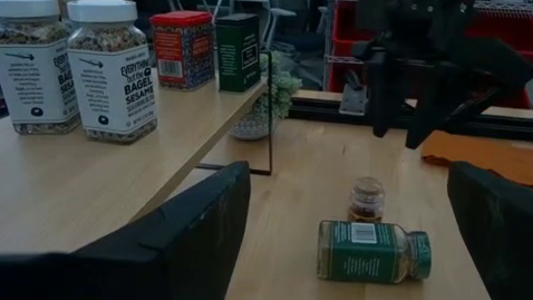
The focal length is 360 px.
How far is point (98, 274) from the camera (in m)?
0.044
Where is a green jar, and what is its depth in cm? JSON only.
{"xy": [374, 252], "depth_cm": 33.3}
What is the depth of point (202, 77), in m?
0.423
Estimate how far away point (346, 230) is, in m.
0.354
